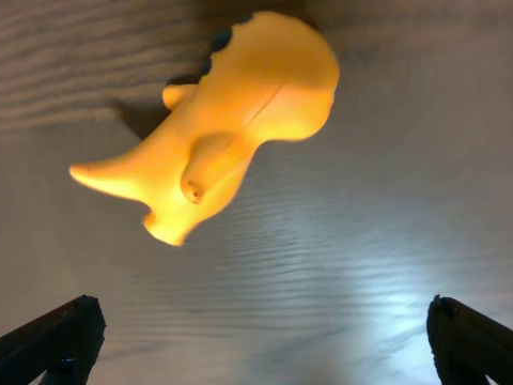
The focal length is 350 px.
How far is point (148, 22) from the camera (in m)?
0.221
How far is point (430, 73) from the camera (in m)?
0.206
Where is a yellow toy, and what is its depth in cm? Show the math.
Pixel: (260, 99)
Endpoints: (136, 200), (321, 36)
Apparent size = √((321 - 136)² + (200 - 36)²) = 247 px
True size ≈ 12.8 cm
Depth = focal length × true size / apparent size = 350 × 12.8 / 247 = 18.1 cm
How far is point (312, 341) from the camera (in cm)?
26.1
